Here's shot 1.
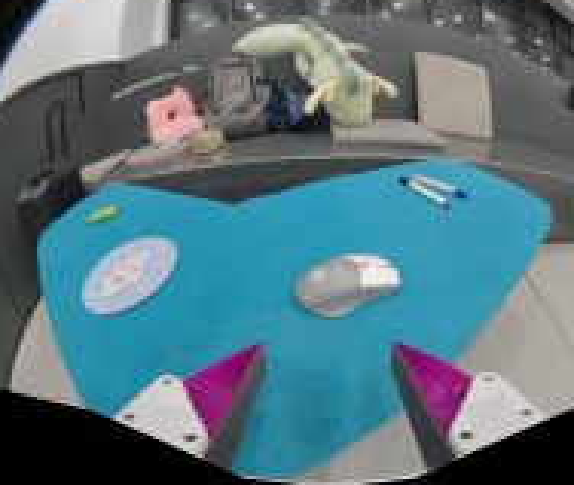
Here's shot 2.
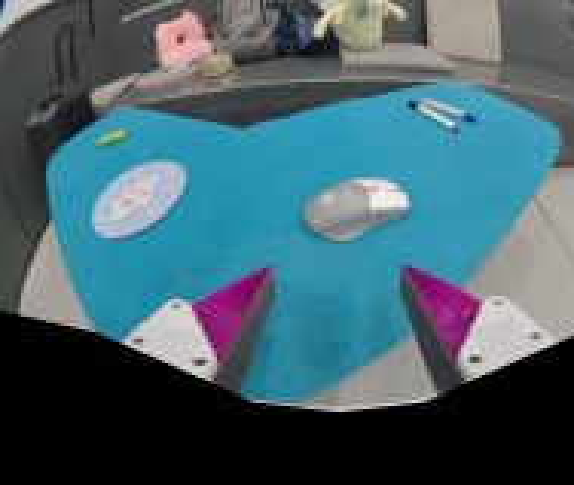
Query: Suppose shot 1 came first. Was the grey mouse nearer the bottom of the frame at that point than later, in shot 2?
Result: yes
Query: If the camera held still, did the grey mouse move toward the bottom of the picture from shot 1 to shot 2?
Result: no
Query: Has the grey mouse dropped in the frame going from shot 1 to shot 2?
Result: no
